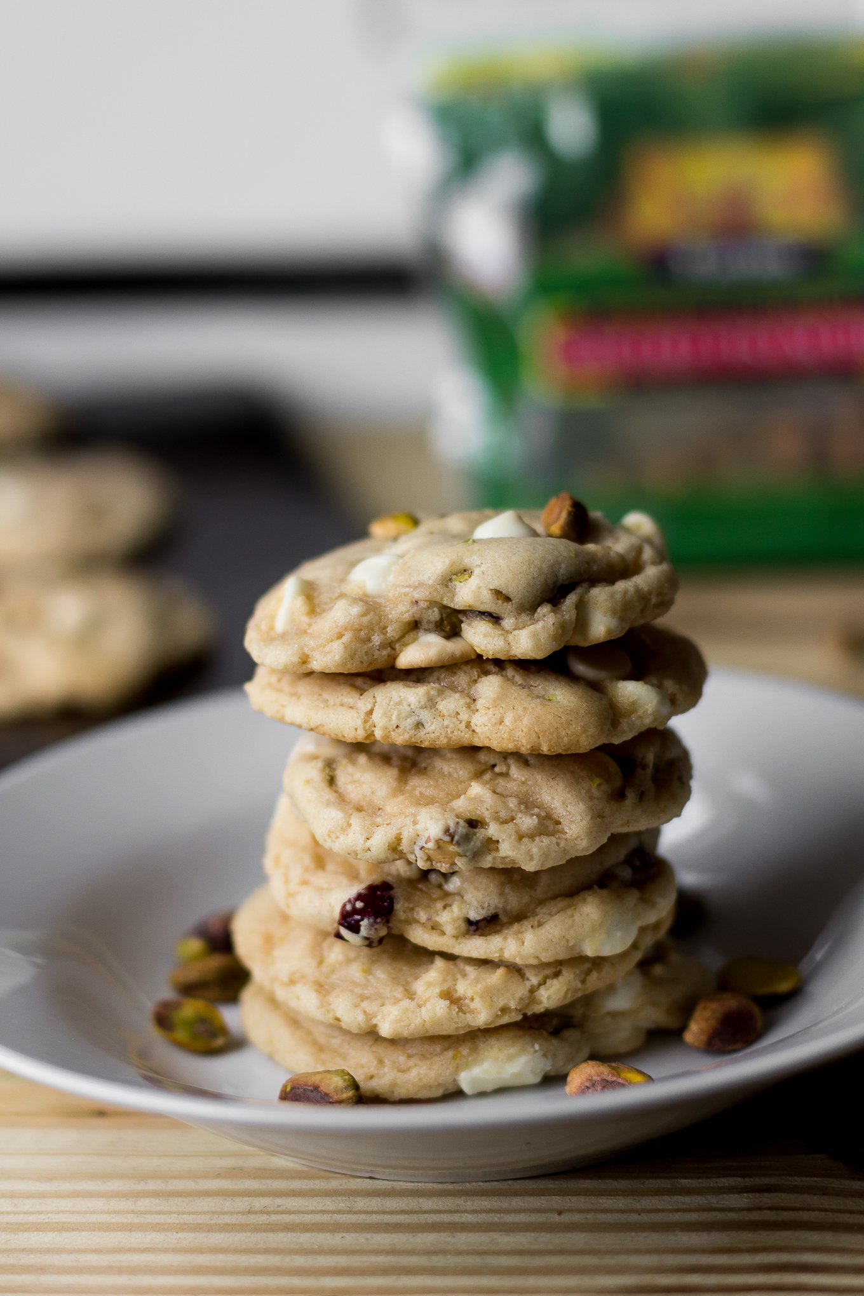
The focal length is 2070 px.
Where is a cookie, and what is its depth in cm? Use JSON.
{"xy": [478, 1045], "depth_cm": 32.2}
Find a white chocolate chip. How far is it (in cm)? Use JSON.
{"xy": [504, 1072], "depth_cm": 32.0}
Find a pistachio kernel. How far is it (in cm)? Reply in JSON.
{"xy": [603, 1077], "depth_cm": 31.3}
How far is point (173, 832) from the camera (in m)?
0.397
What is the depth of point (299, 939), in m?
0.338
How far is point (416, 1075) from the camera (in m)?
0.319
